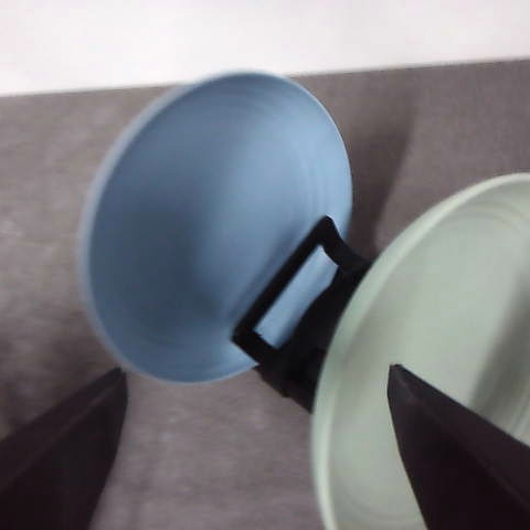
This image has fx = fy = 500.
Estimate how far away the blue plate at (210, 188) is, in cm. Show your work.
Real size: about 19.3 cm
Opposite edges: (115, 356), (299, 86)
Size in the image = sqrt((299 - 115)^2 + (356 - 86)^2) = 327 px
Depth = focal length * real size / size in the image = 500 * 19.3 / 327 = 29.5 cm
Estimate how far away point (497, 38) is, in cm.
43.2
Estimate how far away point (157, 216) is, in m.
0.301
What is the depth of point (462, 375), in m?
0.261
